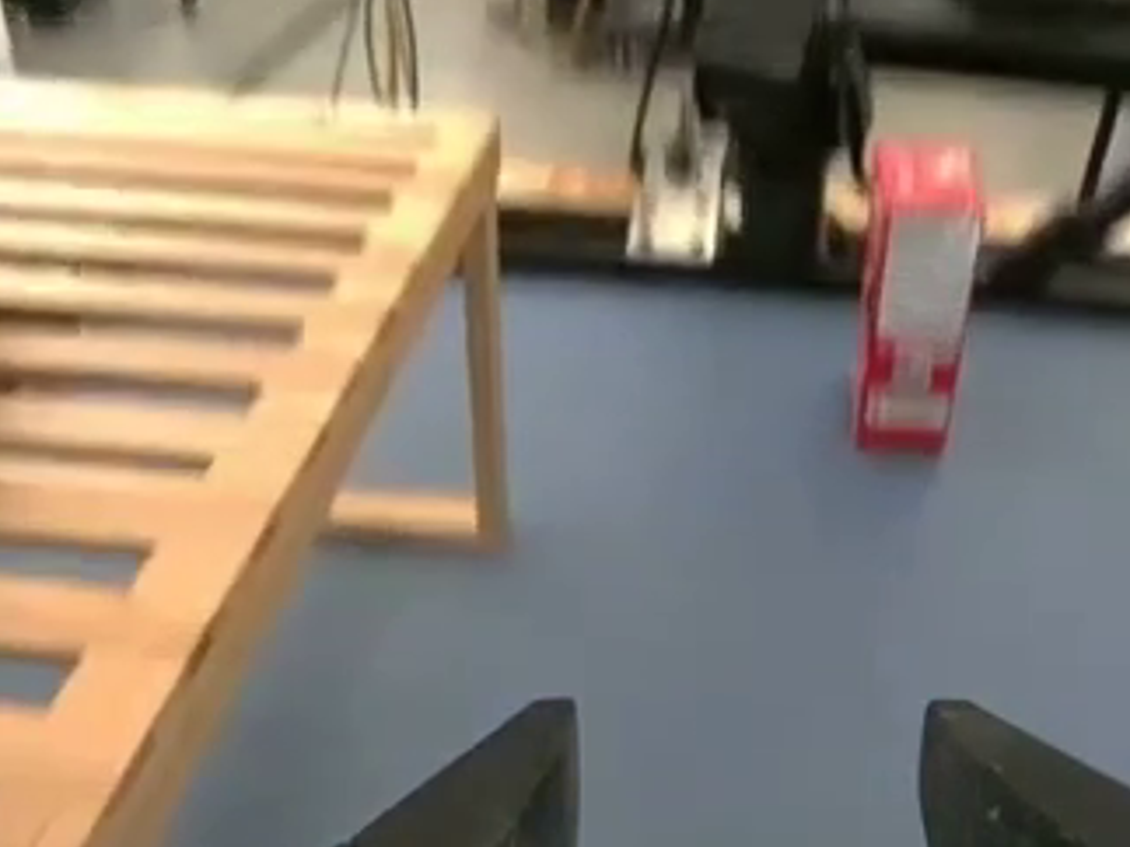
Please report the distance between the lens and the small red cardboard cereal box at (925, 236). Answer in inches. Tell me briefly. Its depth is about 18.3 inches.
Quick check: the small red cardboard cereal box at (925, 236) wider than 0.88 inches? yes
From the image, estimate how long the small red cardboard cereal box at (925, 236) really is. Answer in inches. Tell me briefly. close to 5.2 inches
